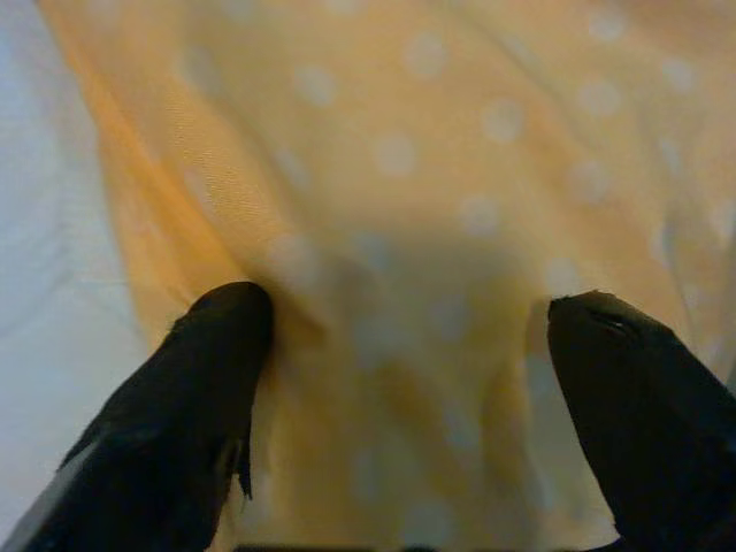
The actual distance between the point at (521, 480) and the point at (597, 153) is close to 7.6 cm.
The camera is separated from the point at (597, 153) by 10.9 cm.
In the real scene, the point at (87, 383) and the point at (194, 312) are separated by 4.1 cm, point to point.
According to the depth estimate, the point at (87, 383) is 10.5 cm from the camera.
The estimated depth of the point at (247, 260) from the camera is 9.8 cm.
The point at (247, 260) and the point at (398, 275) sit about 3.2 cm from each other.
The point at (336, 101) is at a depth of 10.1 cm.
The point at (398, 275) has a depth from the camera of 10.2 cm.
